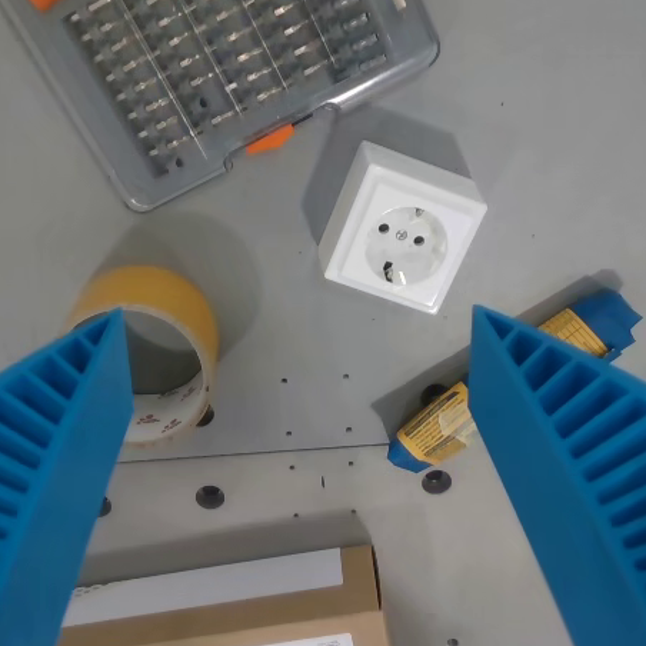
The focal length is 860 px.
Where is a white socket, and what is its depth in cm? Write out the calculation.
Pixel: (408, 216)
Edge pixels: (374, 294), (428, 165)
Span in the image = sqrt((428 - 374)^2 + (294 - 165)^2) = 140 px
Actual span: about 7.0 cm
Depth = focal length * actual span / span in the image = 860 * 7.0 / 140 = 43.0 cm
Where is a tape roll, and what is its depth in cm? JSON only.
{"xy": [150, 290], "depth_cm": 44.2}
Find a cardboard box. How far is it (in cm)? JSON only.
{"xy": [338, 616], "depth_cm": 49.9}
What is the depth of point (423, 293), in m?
0.43
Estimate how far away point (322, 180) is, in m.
0.45
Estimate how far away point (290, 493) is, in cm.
53.7
